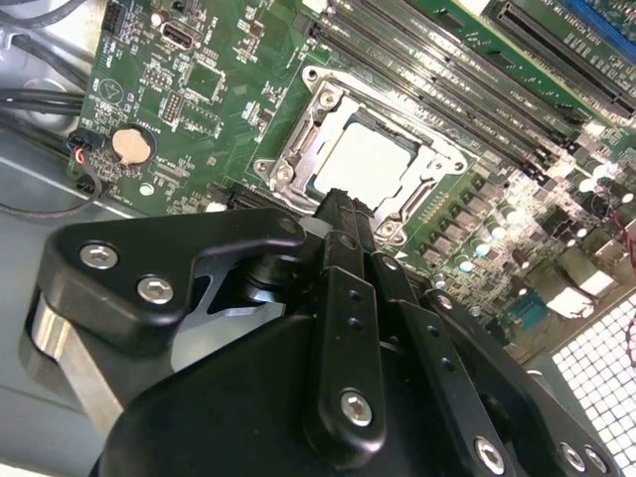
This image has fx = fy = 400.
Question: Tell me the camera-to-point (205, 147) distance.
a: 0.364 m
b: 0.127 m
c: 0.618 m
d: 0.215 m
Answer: d

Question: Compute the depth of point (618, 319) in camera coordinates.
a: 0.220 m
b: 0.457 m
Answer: a

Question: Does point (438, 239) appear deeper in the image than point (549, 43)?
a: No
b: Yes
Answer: b

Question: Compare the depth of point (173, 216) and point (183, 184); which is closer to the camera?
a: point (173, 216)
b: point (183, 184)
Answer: a

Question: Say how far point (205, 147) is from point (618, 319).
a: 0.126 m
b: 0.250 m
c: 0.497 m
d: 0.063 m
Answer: b

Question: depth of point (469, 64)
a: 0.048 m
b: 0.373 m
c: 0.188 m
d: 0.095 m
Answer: c

